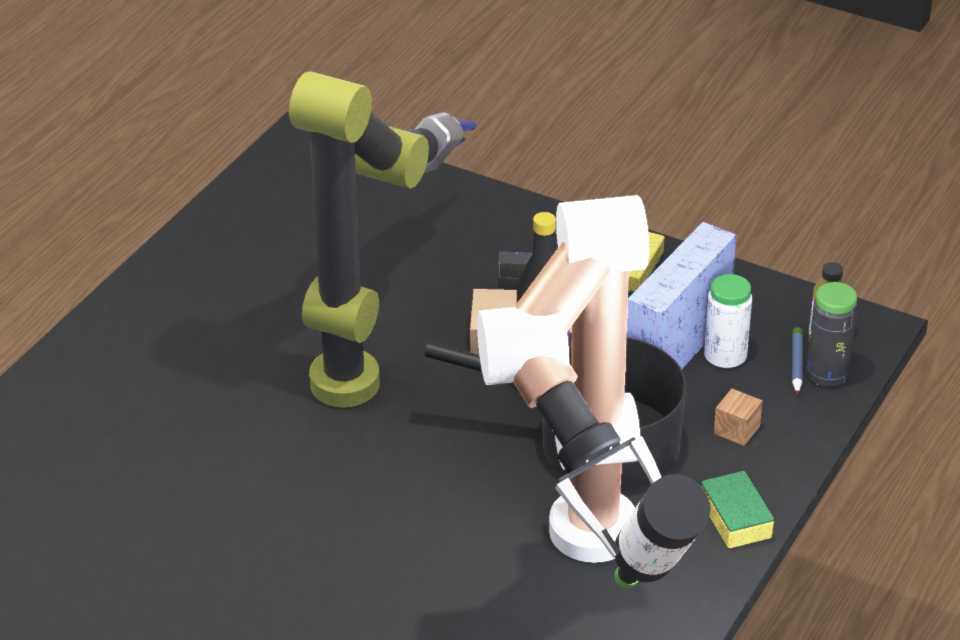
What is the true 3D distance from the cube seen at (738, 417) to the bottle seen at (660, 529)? about 0.69 metres
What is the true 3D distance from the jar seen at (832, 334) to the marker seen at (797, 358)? about 0.11 metres
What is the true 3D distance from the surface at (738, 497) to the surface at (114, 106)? about 2.82 metres
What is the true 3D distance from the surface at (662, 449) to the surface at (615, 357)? about 0.32 metres
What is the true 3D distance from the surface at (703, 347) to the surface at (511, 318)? about 0.73 metres
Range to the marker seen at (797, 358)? about 3.38 metres
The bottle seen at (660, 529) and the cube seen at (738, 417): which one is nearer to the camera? the bottle
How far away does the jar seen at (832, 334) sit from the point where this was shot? about 3.29 metres
